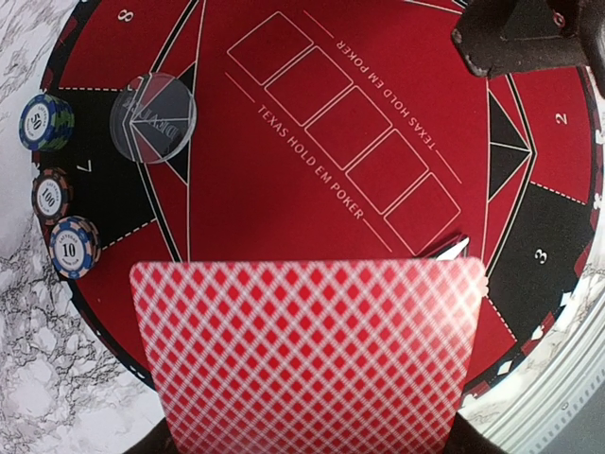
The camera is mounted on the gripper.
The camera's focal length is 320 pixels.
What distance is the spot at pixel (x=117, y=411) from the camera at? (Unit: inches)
Approx. 8.5 in
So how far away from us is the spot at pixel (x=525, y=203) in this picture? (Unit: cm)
Approx. 20.4 cm
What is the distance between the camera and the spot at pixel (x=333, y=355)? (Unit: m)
Approx. 0.053 m
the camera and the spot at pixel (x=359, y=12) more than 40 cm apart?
Nope
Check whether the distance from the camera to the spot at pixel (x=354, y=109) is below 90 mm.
Nope
